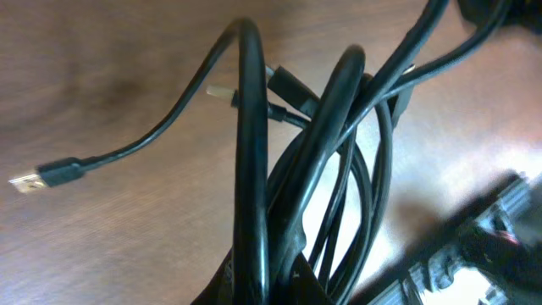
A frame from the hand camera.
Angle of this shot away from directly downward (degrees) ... 28°
